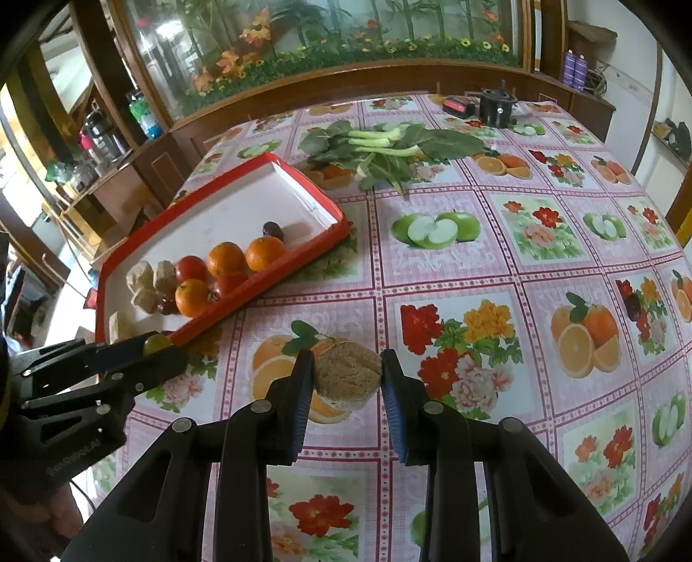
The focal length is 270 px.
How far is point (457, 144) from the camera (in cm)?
30.1
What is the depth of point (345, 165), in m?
0.31
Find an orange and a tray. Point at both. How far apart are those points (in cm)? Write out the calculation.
Orange: pixel (265, 250), depth: about 21.4 cm
Tray: pixel (263, 190), depth: about 31.5 cm
Gap across the image: about 10.2 cm
Depth gap = 31.5 - 21.4 = 10.1 cm
Straight-line distance = sqrt(gap across the image^2 + depth gap^2) = sqrt(10.2^2 + 10.1^2) = 14.4 cm
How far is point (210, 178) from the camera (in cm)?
37.4
